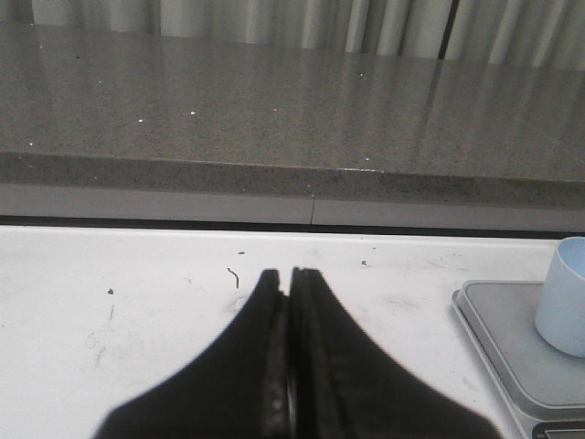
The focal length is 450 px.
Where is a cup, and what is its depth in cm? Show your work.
Pixel: (559, 319)
Endpoints: (559, 241), (559, 349)
Size in the image = 349 - 241 = 108 px
True size ~ 9.4 cm
Depth = focal length * true size / size in the image = 450 * 9.4 / 108 = 39.2 cm
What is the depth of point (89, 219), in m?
0.54
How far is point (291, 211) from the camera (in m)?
0.56
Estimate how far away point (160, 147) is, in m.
0.53
